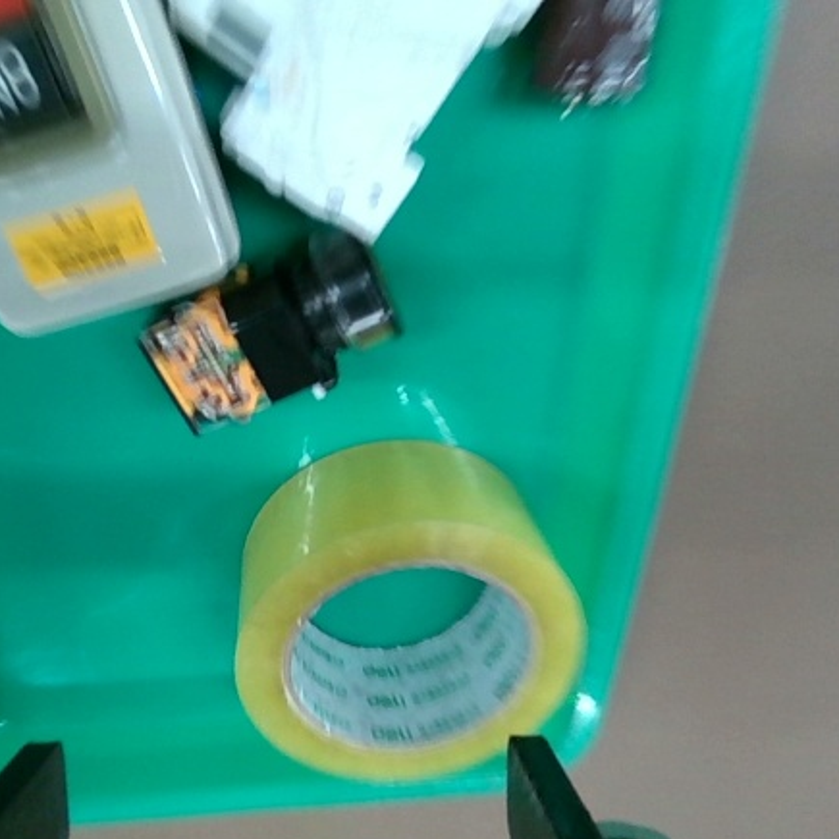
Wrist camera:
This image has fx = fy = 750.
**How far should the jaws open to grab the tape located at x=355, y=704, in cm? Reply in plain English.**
The real width of the tape located at x=355, y=704 is roughly 10.3cm.

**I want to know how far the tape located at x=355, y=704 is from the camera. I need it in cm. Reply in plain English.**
From the lens, the tape located at x=355, y=704 is about 26.7cm away.

